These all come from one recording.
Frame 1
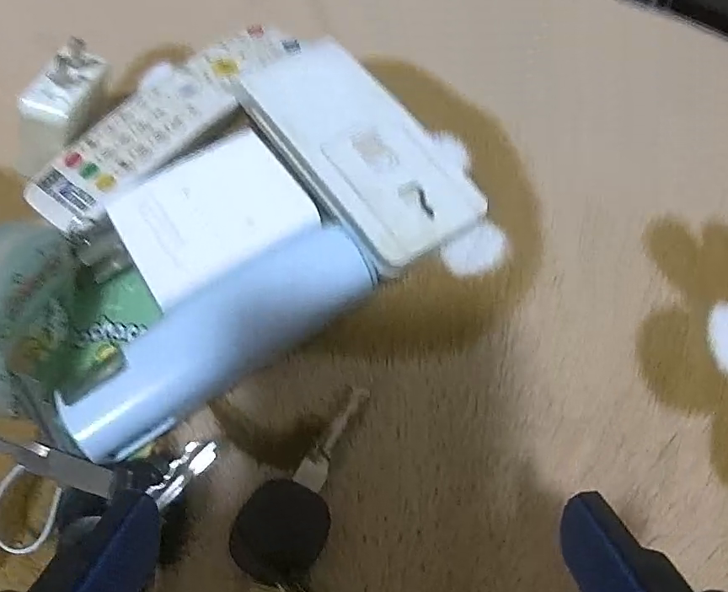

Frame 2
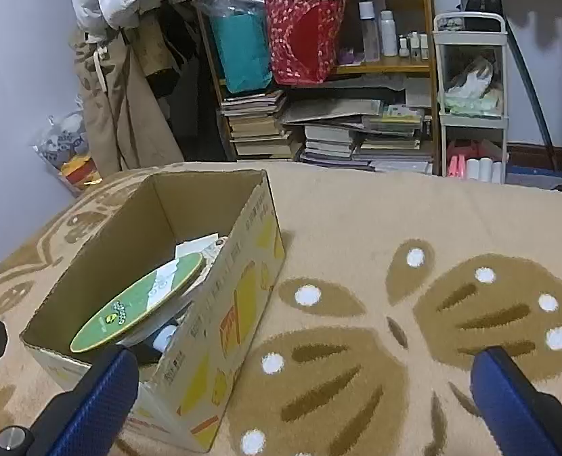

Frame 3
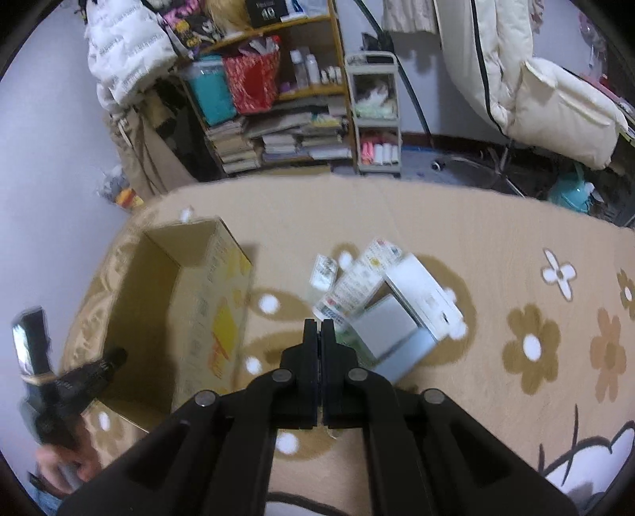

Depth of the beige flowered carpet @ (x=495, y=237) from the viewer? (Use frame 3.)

Around 11.9 inches

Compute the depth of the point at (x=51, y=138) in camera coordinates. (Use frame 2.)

Around 48.5 inches

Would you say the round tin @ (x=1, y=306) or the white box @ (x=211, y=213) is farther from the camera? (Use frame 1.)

The white box

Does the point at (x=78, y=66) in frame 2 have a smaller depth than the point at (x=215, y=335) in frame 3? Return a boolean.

False

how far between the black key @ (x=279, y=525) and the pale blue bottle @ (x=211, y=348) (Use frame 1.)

Around 2.1 inches

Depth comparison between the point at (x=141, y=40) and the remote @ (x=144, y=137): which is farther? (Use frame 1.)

The point at (x=141, y=40)

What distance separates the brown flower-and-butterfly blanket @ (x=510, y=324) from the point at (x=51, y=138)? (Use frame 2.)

Around 54.6 inches

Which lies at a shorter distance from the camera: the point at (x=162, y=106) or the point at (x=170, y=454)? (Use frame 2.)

The point at (x=170, y=454)

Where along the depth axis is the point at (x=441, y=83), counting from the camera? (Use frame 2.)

Around 38.8 inches

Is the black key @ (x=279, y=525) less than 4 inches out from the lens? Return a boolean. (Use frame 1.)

False

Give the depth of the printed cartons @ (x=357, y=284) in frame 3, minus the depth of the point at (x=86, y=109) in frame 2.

-36.8 inches

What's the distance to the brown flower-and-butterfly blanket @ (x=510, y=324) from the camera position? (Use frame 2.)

Around 12.5 inches

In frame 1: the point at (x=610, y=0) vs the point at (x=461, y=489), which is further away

The point at (x=610, y=0)

